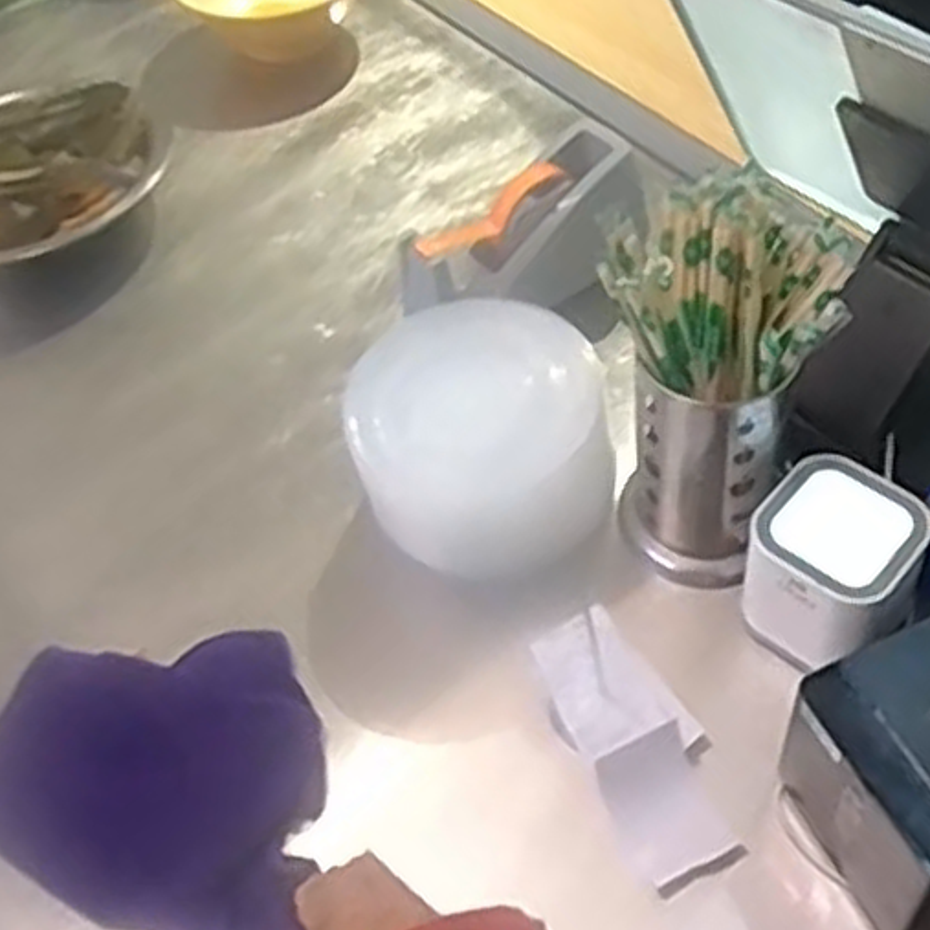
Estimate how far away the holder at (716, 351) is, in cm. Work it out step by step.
Edge pixels: (773, 178), (628, 539)
Actual size: about 24.5 cm
Apparent size = sqrt((773 - 628)^2 + (539 - 178)^2) = 389 px
Focal length: about 1200 px
Depth = focal length * actual size / apparent size = 1200 * 24.5 / 389 = 75.6 cm
